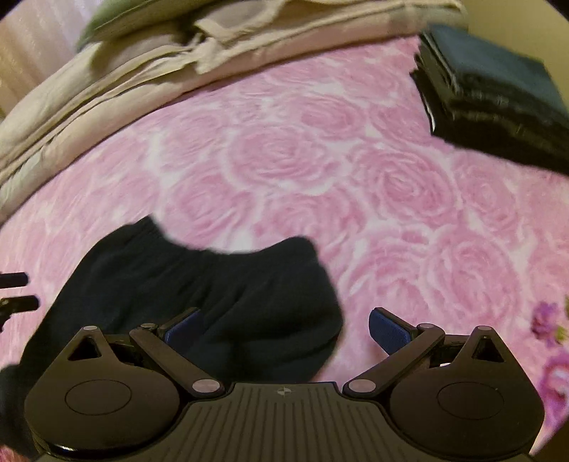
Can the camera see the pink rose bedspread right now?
yep
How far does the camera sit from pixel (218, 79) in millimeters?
424 millimetres from the camera.
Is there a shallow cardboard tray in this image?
nope
